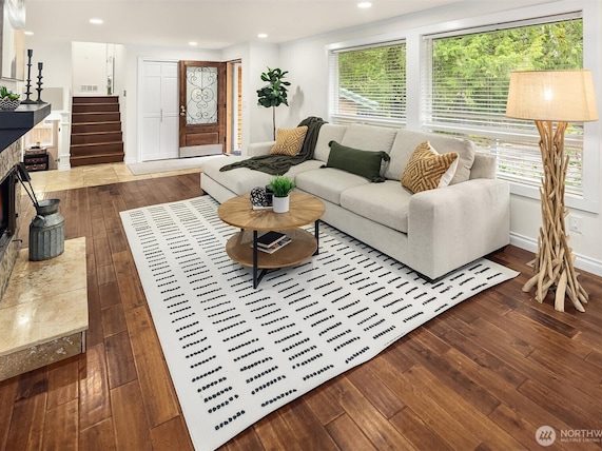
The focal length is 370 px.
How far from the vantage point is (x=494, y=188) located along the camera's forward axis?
300cm

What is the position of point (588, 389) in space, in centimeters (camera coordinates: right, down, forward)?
(133, 76, 174)

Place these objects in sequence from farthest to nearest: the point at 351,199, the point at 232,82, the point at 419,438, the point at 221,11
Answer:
the point at 232,82 → the point at 221,11 → the point at 351,199 → the point at 419,438

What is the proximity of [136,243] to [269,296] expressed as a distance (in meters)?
1.62

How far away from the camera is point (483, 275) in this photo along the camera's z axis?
2.82 m

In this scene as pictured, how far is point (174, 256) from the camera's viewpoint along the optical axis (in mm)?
3151

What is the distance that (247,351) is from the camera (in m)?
1.98

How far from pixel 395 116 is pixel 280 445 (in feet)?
13.2

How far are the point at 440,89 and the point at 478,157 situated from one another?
113 centimetres

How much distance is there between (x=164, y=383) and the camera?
1.75 metres

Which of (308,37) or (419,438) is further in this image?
(308,37)

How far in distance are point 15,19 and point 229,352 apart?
244 centimetres

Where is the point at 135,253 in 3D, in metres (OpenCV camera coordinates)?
(-1.44, 0.24, 3.21)

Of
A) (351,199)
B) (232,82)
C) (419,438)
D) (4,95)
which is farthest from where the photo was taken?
(232,82)

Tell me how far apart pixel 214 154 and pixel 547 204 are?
7.03 meters

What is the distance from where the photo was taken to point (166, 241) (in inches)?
137

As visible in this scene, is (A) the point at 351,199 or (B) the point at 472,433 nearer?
(B) the point at 472,433

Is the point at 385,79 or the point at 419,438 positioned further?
the point at 385,79

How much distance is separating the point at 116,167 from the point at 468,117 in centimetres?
625

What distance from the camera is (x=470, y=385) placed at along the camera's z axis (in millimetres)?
1762

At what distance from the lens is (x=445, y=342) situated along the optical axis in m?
2.07

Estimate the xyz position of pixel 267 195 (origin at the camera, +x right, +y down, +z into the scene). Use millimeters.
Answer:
(-264, -234, 2885)

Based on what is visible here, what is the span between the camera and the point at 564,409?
1623mm
